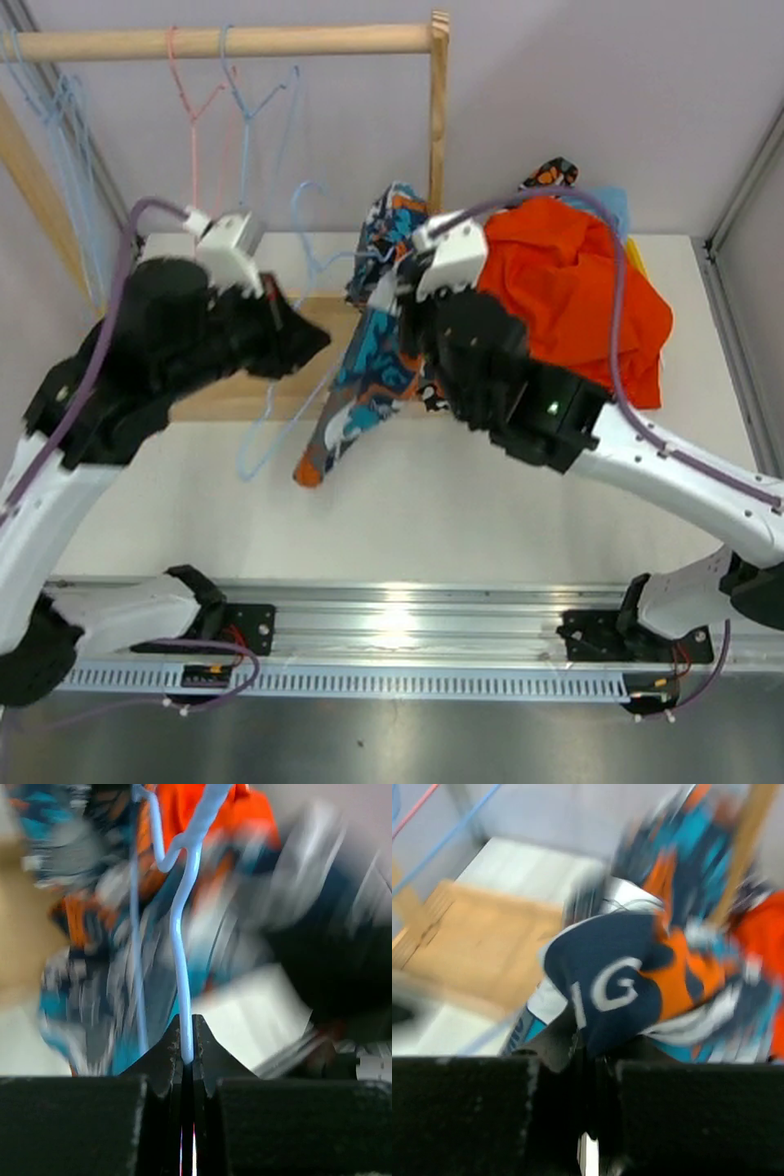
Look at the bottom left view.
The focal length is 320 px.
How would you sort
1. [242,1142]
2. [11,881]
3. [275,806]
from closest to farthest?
[242,1142] < [11,881] < [275,806]

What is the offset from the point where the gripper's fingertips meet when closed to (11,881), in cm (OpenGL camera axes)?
(-29.1, 17.6, -35.3)

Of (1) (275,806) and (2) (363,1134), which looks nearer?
(2) (363,1134)

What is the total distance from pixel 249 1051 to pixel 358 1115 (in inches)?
23.84

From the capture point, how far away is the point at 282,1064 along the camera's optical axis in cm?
64.5

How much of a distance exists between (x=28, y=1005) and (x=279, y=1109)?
1.636ft

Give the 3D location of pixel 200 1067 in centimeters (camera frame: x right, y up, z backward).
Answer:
(0.2, -2.3, -8.4)

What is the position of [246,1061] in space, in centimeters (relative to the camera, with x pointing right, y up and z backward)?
(9.9, -15.7, -61.0)

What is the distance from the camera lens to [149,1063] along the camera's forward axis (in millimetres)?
87

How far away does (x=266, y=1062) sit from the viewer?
63.0cm

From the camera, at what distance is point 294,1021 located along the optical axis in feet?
2.271

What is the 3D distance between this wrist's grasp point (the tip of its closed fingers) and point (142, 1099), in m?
0.113

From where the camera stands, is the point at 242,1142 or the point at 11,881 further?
the point at 11,881

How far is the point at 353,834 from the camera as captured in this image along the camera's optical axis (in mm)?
736

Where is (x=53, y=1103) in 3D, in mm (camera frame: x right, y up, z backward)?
(-15, -13, -32)

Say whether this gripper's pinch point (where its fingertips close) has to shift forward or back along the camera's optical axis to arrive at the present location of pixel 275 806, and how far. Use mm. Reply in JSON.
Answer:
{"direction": "forward", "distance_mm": 729}

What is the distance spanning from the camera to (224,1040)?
23.60 inches

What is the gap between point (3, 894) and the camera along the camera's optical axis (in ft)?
1.611

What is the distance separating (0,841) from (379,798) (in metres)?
0.730

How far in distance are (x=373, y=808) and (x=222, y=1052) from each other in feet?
2.641

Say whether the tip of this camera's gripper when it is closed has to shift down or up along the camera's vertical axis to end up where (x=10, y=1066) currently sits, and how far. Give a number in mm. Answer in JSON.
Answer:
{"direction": "down", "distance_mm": 97}

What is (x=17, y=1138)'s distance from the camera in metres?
0.030

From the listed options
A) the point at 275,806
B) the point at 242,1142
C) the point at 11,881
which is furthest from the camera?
the point at 275,806

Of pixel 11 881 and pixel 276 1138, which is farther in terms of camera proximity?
pixel 11 881

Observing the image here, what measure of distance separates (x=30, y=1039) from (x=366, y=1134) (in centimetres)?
49.5

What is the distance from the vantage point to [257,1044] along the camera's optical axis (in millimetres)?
631
